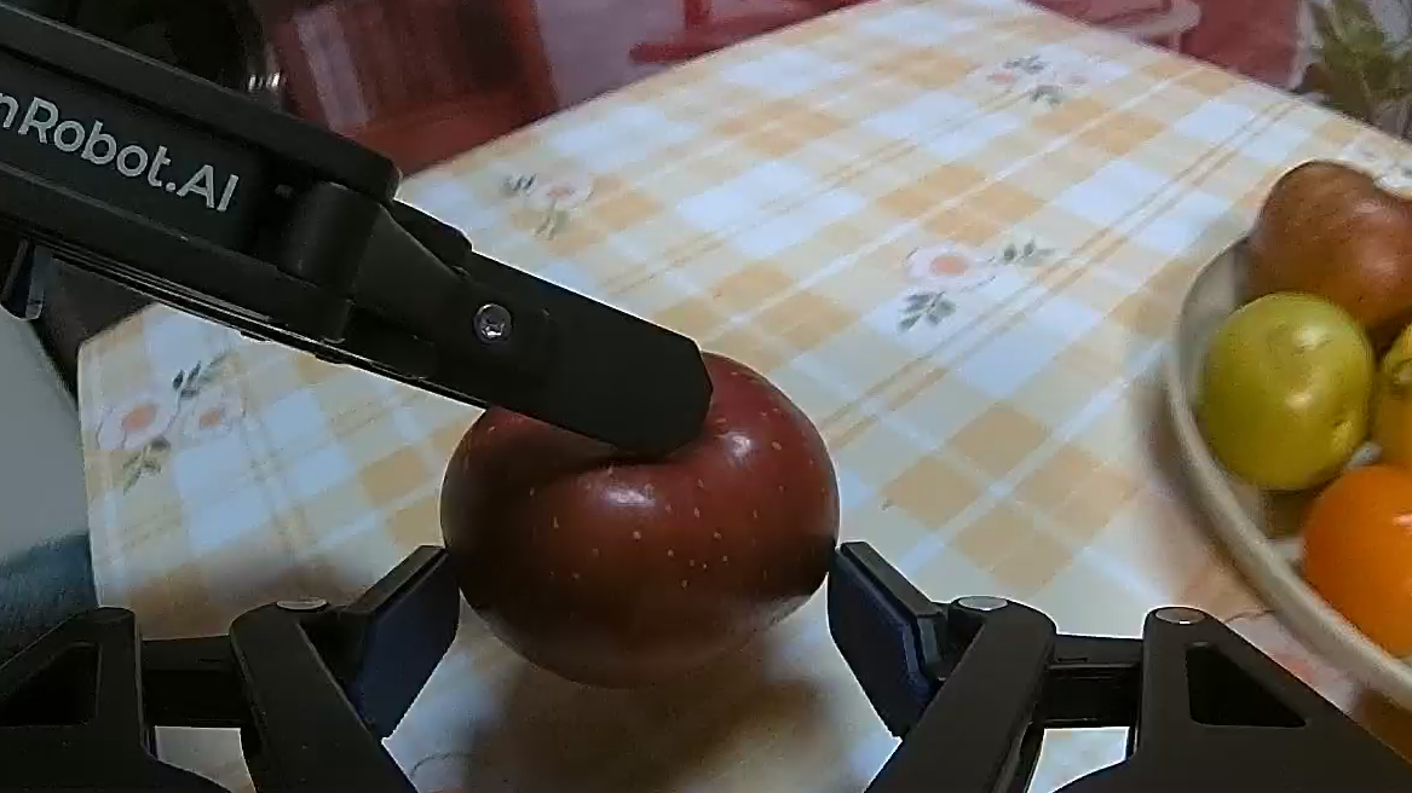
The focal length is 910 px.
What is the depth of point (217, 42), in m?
1.02
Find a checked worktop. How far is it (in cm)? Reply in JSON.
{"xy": [927, 178], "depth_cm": 34.3}
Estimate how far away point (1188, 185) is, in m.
0.31
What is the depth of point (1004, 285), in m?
0.28
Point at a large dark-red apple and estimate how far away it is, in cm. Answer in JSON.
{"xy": [649, 540], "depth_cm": 11.9}
